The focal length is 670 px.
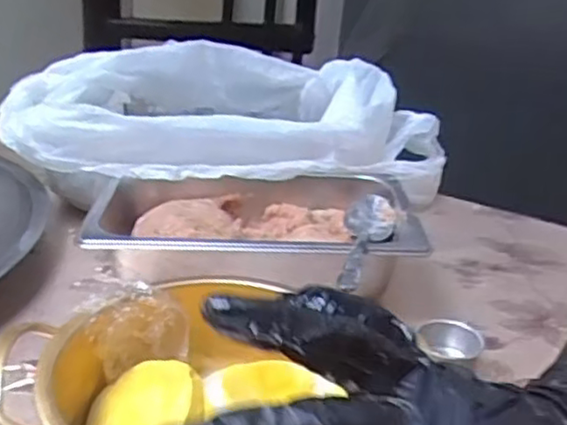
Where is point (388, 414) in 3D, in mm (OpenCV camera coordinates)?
(34, 65, 220)

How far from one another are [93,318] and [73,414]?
0.06 m

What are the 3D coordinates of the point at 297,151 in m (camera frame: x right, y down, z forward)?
(0.013, -0.058, 0.647)

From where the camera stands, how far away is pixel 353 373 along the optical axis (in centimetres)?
22.9

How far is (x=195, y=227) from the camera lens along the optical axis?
503 millimetres

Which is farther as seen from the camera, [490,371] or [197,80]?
[197,80]

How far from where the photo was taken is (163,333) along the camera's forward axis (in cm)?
41.1

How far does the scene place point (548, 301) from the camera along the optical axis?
56.3cm

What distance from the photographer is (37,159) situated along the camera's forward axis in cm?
60.0

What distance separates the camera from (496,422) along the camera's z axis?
23.0 cm

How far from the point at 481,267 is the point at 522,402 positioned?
37.2 centimetres

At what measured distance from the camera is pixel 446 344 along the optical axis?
1.593 feet

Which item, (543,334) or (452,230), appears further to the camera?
(452,230)

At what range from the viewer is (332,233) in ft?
1.85

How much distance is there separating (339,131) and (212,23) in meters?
1.56

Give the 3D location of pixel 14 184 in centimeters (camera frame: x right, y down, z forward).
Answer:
(-27.4, -2.9, 67.2)

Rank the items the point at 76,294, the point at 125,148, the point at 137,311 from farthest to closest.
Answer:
1. the point at 125,148
2. the point at 76,294
3. the point at 137,311

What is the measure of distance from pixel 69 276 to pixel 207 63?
310 millimetres

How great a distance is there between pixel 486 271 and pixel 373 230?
120mm

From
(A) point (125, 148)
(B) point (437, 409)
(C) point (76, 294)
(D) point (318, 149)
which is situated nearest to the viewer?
(B) point (437, 409)

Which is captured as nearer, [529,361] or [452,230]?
[529,361]

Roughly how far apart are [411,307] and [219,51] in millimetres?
375

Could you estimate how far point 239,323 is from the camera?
21.9 cm
